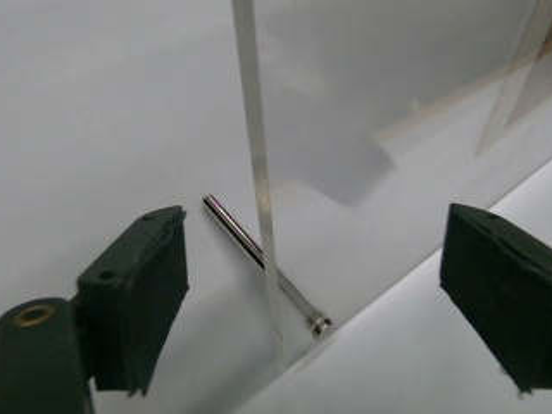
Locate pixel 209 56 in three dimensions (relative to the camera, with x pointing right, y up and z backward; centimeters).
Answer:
(-3.5, 7.9, -19.5)

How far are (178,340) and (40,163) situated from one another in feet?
0.305

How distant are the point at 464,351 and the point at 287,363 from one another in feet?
0.204

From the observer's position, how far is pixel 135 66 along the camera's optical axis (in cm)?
18.5

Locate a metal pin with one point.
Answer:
[256, 252]

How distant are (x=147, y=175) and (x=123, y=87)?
54 mm

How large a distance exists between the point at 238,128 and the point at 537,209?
0.452ft

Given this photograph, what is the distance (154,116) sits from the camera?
0.169 m

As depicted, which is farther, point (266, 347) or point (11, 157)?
point (11, 157)

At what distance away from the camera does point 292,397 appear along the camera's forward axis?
0.115m

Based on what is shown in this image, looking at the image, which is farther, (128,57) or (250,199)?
(128,57)

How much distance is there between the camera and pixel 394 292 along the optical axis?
13.7 centimetres

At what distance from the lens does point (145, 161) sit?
15.6cm

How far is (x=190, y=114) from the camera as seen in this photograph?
172 mm

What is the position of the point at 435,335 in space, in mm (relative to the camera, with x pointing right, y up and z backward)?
(55, -45, -129)

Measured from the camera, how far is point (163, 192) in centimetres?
14.9

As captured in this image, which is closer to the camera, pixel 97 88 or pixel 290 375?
pixel 290 375

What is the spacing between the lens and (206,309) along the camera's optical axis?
126 millimetres
